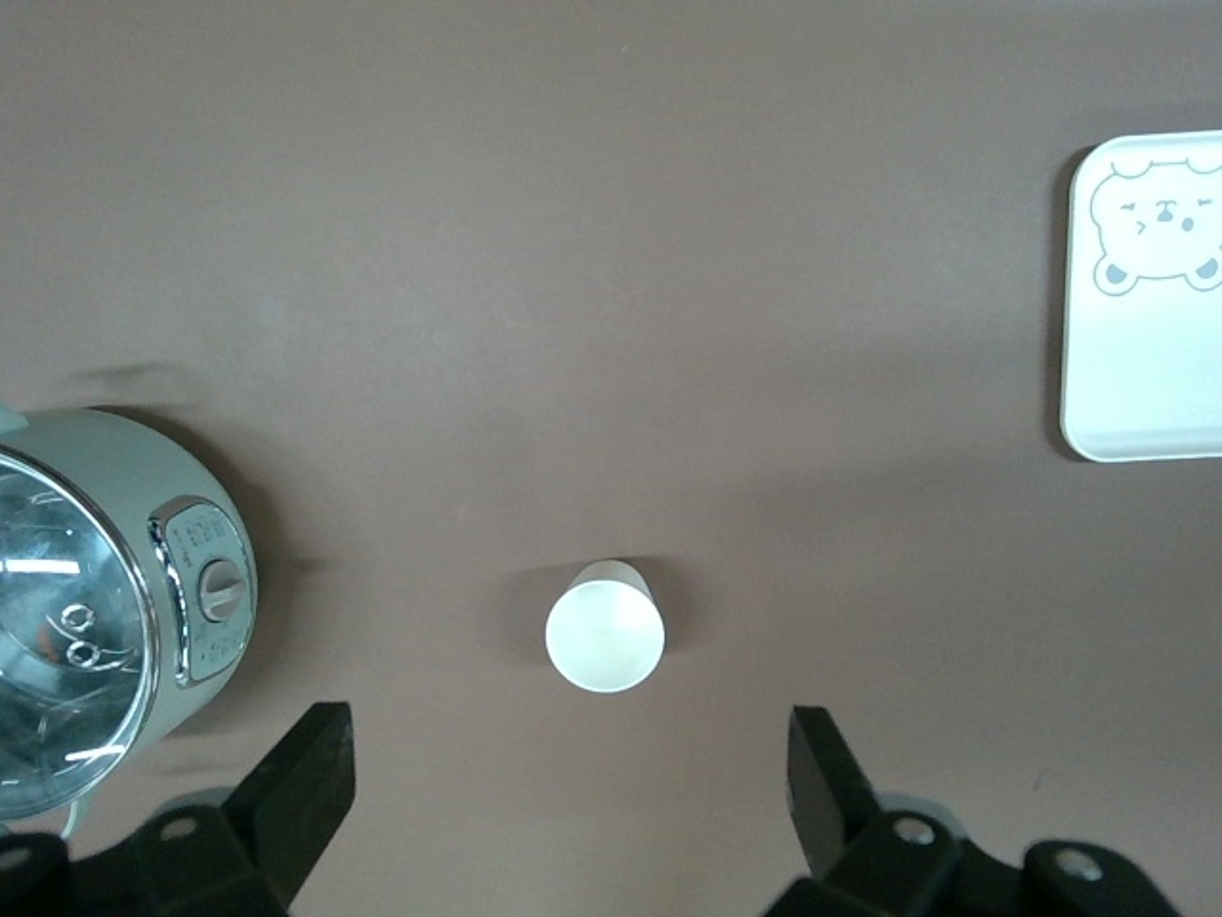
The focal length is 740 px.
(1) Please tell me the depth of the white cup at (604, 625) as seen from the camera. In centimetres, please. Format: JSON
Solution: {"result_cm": 47.6}
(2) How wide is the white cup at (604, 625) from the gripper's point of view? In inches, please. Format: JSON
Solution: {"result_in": 3.0}
